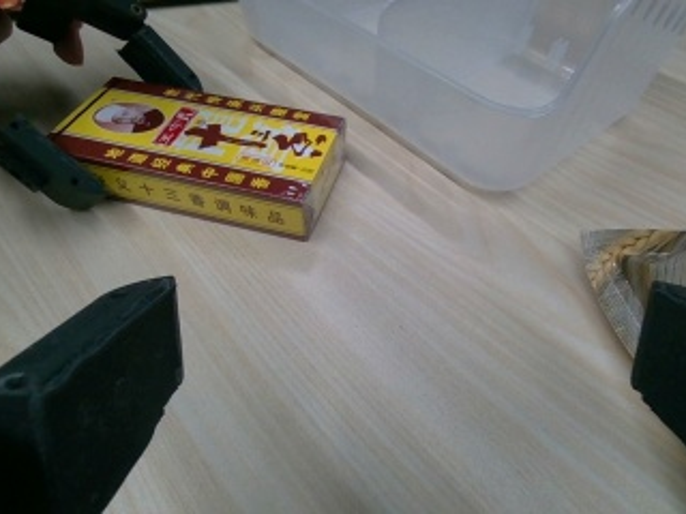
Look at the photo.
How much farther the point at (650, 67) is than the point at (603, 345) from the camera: 5.8 cm.
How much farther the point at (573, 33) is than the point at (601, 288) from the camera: 9.8 cm.
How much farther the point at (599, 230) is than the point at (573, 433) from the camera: 4.2 cm.
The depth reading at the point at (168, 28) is 31.9 cm.
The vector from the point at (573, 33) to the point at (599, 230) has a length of 15.0 cm.
